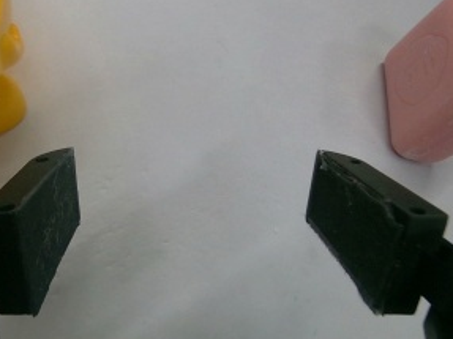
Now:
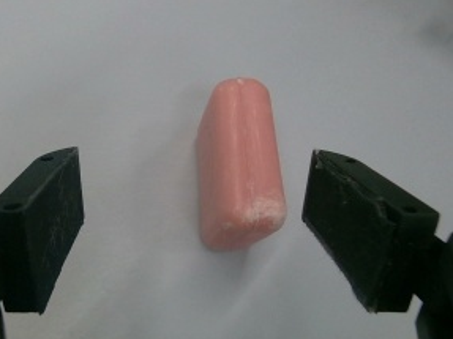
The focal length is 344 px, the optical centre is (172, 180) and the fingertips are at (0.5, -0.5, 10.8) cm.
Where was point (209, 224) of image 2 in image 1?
[410, 124]
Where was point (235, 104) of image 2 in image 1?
out of view
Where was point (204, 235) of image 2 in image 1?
[395, 141]
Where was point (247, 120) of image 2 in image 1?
out of view
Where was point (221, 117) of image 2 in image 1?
out of view
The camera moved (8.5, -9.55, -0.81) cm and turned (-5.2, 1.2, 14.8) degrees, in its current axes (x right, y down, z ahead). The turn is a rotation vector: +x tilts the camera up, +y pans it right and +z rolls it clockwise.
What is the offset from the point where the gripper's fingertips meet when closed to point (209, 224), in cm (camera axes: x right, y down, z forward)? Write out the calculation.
In image 1: (410, 124)
Lens distortion: small
With the camera's turn undone = (410, 124) rotated by (5.2, -1.2, -14.8) degrees = (379, 33)
Shift in y = 33 − 224 = -191 px
Pixels from centre = 33 − 180 = -147 px
Depth = (focal length × move down − pixels from centre × move ahead) / shift = (344 × (-9.55) − (-147) × (-0.81)) / (-191) = (-3285.2 − 119.07) / (-191) = -3404.27 / (-191) = 17.8 cm
Right of the camera = (x − centre x) × depth / focal length = (209 − 172) × 17.8 / 344 = 1.9 cm
Down from the camera = (y − centre y) × depth / focal length = (224 − 180) × 17.8 / 344 = 2.3 cm
Offset = (right, down, depth) − fingertips = (1.9, 2.3, 17.8) − (0.5, -0.5, 10.8) = (1.4, 2.8, 7.0) cm
Is that point where the fingertips would close? no
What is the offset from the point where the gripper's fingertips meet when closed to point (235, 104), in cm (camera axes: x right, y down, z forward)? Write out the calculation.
In image 1: out of view, so can't triangulate
Depth ≈ 16.4 cm
Right of the camera = (x − centre x) × depth / focal length = (235 − 172) × 16.4 / 344 = 3.0 cm
Down from the camera = (y − centre y) × depth / focal length = (104 − 180) × 16.4 / 344 = -3.6 cm
Offset = (right, down, depth) − fingertips = (3.0, -3.6, 16.4) − (0.5, -0.5, 10.8) = (2.5, -3.1, 5.6) cm
Is that point where the fingertips would close? no
